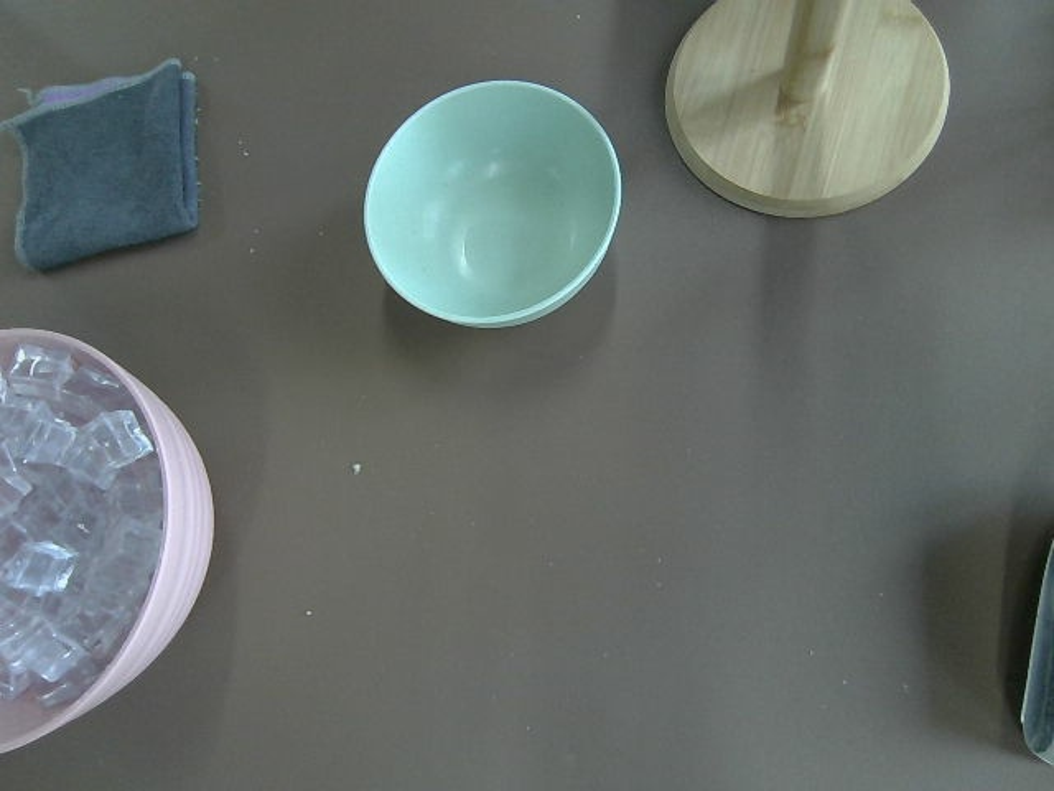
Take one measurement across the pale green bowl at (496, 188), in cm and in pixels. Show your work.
True size ≈ 13.3 cm
Opposite edges: (366, 203), (620, 203)
Size in the image = 620 − 366 = 254 px
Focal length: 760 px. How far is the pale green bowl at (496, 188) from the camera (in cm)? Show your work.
Depth = focal length × true size ÷ size in the image = 760 × 13.3 ÷ 254 = 39.8 cm
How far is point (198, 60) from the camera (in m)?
0.52
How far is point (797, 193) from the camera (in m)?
0.41
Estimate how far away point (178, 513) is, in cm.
35.1
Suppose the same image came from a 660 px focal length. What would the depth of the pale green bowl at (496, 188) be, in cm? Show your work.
Depth = focal length × true size ÷ size in the image = 660 × 13.3 ÷ 254 = 34.6 cm
